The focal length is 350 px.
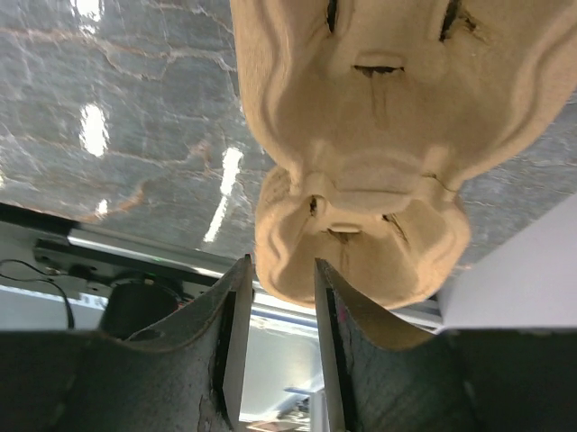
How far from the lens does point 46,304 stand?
39.2 centimetres

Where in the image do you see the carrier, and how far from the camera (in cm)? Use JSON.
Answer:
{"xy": [379, 135], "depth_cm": 13.6}

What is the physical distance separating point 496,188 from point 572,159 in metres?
0.044

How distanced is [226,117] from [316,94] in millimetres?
79

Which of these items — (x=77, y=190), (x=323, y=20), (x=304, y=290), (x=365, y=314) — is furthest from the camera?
(x=77, y=190)

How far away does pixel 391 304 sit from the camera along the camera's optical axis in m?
0.215

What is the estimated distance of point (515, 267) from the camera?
1.060 feet

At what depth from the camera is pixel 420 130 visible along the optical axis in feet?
0.457

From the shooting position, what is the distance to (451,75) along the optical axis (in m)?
0.141

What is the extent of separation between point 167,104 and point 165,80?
0.049 feet

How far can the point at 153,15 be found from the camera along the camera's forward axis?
164 mm

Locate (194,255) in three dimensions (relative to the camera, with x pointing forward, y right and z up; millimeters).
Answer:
(314, -82, -34)

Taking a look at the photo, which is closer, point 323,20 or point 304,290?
point 323,20

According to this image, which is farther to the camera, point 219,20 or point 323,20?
point 219,20

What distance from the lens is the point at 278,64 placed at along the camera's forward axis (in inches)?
4.21

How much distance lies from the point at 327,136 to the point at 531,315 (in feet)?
0.913

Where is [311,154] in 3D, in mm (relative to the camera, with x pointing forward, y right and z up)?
(141, 10, 25)

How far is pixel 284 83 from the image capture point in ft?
0.370
